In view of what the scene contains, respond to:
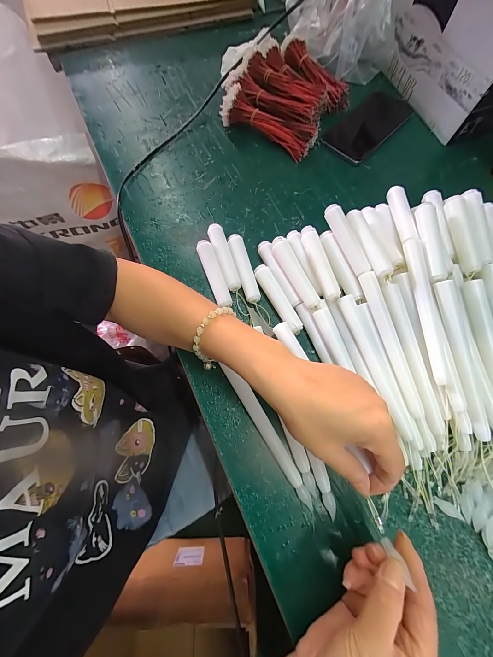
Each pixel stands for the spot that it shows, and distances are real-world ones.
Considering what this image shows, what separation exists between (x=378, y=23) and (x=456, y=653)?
700 millimetres

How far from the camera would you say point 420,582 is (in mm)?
187

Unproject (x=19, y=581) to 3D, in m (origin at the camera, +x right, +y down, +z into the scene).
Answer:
(-0.157, 0.176, 0.185)

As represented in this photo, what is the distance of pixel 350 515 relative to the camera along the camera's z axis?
0.255 meters

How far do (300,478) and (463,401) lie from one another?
0.536ft

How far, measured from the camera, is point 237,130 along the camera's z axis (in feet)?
1.345

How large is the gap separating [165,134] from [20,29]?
0.384m

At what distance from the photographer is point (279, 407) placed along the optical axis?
0.638 ft

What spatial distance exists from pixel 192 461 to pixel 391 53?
703 mm

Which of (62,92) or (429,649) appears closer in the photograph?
(429,649)

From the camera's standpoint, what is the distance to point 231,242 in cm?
33.2

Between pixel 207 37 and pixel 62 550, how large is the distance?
0.746 metres

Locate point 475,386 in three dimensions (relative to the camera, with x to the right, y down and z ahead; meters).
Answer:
(0.209, 0.053, 0.244)

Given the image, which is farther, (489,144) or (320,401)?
(489,144)

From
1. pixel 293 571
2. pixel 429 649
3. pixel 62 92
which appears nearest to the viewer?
pixel 429 649

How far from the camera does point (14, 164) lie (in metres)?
0.428

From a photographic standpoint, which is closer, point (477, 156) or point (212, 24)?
point (477, 156)

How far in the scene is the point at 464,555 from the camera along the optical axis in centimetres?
24.3

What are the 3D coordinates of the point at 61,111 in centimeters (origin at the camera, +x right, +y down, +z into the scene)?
(-42.0, -49.2, 60.6)

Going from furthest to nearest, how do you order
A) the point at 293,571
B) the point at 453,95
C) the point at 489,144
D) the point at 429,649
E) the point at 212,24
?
the point at 212,24 → the point at 489,144 → the point at 453,95 → the point at 293,571 → the point at 429,649

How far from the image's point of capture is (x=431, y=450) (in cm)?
25.1

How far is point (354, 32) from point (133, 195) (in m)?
0.377

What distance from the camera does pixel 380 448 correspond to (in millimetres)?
179
